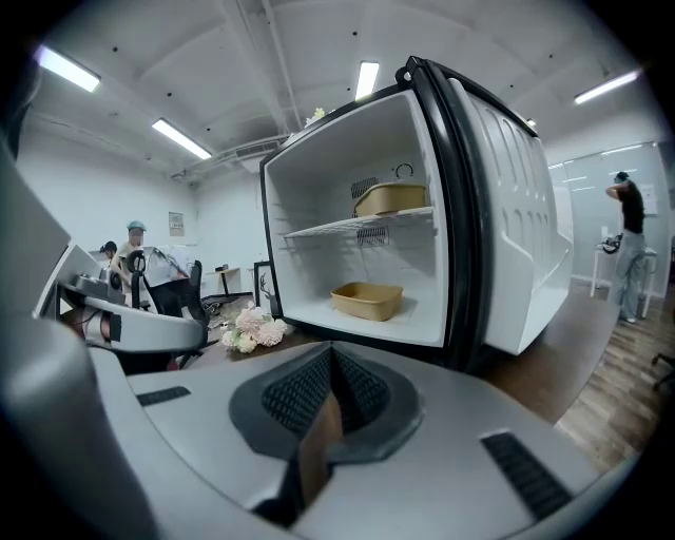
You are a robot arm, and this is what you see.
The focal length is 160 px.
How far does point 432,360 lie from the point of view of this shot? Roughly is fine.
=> approximately 22 cm
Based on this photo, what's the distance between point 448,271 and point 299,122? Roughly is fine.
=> approximately 366 cm
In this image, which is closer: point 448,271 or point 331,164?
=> point 448,271
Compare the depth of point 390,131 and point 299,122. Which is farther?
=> point 299,122
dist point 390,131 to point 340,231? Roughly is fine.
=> approximately 29 cm
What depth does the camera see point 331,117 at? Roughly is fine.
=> approximately 24 cm
